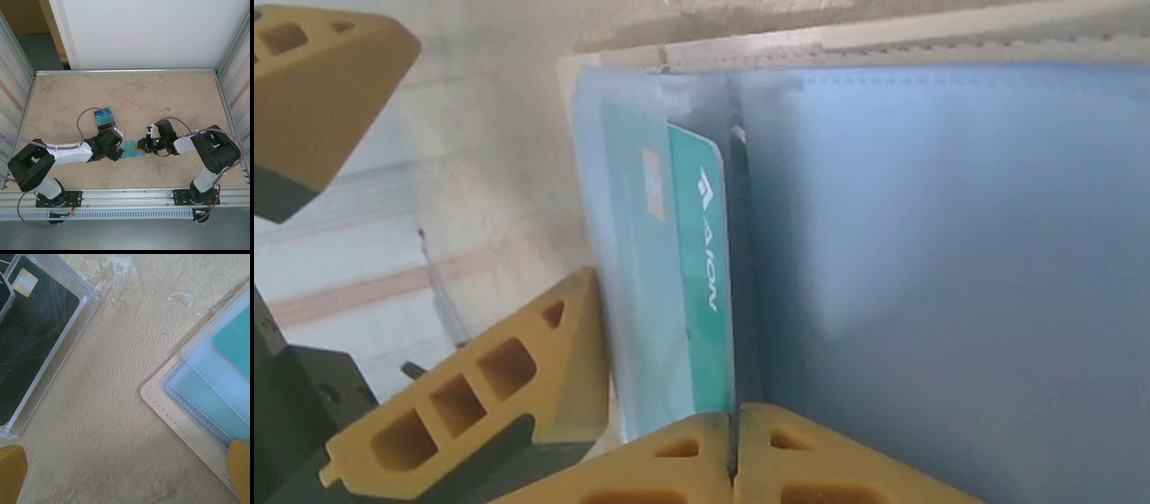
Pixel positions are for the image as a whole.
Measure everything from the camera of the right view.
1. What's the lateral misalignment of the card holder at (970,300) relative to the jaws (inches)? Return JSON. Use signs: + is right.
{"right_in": 0.9}
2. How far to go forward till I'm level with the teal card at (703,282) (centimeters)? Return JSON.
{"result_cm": 1.7}
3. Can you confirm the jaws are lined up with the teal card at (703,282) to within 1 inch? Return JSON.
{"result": true}
